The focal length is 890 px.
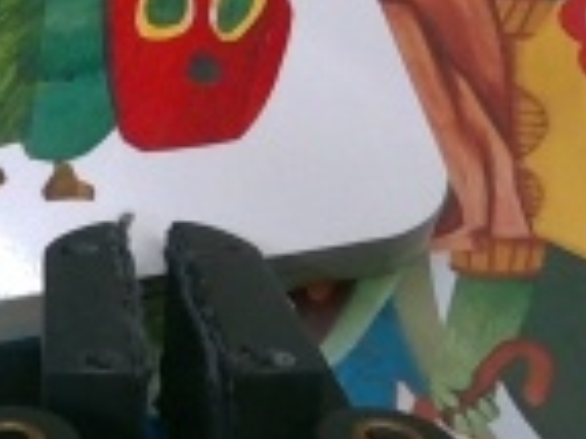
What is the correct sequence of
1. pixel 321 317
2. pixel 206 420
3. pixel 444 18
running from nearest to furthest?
pixel 206 420 < pixel 321 317 < pixel 444 18

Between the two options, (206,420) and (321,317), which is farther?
(321,317)

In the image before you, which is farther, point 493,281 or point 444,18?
point 444,18

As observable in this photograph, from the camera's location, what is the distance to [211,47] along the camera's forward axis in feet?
0.422

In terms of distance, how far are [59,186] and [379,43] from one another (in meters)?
0.052

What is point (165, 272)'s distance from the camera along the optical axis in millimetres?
95

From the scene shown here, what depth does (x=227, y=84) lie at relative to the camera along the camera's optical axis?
0.126 m

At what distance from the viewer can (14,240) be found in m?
0.098

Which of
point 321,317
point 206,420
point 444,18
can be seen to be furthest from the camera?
point 444,18

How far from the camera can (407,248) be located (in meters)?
0.118

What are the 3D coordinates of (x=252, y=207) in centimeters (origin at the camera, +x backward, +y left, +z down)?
(-10.2, 0.5, -0.1)

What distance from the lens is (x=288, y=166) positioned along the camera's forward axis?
11.3 centimetres

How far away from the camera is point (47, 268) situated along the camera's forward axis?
0.086 metres

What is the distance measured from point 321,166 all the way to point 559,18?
0.171 ft

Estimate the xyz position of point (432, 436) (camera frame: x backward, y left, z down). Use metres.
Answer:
(-0.072, -0.010, 0.017)

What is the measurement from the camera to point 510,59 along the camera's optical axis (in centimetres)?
14.1

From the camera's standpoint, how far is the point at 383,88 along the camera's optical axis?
4.97 inches

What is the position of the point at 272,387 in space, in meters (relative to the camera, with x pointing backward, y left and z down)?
(-0.070, 0.002, 0.013)

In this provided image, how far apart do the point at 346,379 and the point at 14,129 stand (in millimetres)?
51

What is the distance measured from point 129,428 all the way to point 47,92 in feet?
0.184

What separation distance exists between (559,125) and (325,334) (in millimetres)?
45
